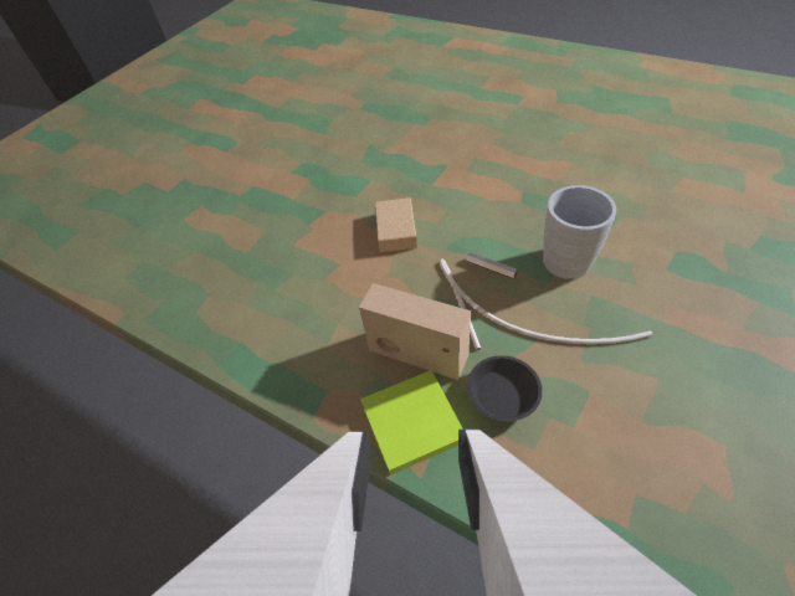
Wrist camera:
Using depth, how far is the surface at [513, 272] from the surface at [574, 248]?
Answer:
5 centimetres
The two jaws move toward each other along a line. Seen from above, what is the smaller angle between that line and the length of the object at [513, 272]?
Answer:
32°
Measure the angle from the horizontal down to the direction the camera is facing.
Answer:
51°
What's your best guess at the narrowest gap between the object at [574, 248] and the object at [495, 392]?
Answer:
10 centimetres
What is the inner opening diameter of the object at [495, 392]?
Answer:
5 centimetres
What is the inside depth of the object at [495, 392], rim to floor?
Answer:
1 centimetre
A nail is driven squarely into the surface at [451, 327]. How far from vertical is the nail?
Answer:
0°
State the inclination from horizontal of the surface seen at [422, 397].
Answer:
0°
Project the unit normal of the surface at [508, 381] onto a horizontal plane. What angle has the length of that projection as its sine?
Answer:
0°
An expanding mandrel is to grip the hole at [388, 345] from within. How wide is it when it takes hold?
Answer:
2 centimetres
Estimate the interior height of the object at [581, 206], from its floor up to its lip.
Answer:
6 centimetres
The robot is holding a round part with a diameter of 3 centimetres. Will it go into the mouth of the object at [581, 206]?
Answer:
yes
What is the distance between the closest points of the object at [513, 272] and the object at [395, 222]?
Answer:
5 centimetres
